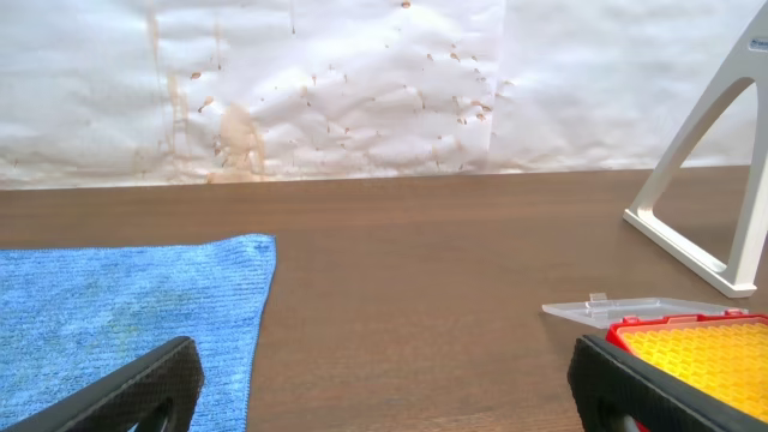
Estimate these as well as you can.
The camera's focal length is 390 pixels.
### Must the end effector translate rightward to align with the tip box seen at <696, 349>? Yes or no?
yes

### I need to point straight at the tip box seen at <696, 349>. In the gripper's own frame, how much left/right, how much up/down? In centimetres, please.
right by 20.2 and down by 11.6

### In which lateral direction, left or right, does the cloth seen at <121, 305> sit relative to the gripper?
left

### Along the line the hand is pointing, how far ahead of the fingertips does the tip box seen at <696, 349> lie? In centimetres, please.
13.0

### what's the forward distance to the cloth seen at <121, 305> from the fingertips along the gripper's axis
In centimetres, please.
19.6

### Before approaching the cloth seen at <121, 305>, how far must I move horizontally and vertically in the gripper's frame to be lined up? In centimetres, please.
left by 24.7 and down by 15.7

